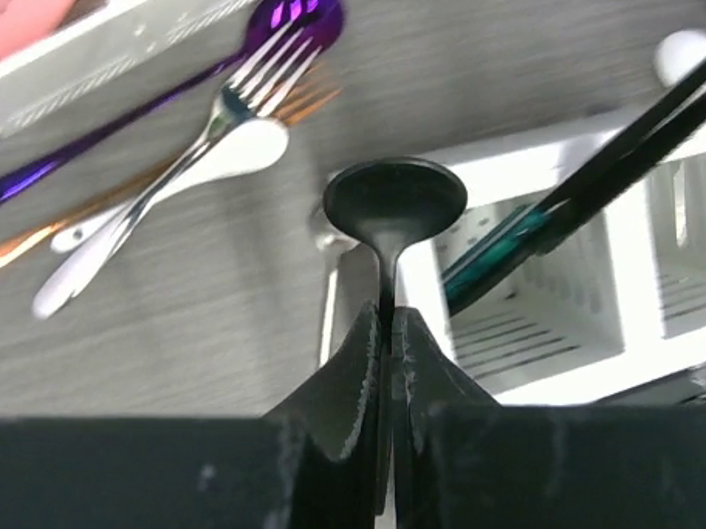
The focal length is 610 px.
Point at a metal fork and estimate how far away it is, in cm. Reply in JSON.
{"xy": [260, 84], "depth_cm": 31.5}
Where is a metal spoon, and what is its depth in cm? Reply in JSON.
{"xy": [395, 203], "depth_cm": 13.0}
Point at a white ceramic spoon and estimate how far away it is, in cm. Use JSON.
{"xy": [254, 146], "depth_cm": 31.3}
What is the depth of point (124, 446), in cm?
3.2
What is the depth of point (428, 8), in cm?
34.0
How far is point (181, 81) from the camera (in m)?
0.309
